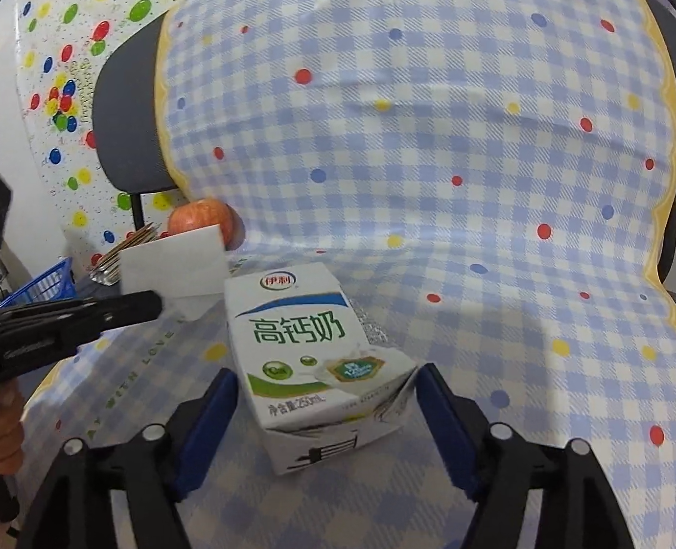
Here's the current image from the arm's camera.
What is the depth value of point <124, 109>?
30.1cm.

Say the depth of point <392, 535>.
8.6cm.

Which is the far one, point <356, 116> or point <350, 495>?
Point <356, 116>.

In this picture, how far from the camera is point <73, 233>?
57.5cm.

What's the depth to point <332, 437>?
10.4cm.

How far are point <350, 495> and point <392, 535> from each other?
2.6cm.

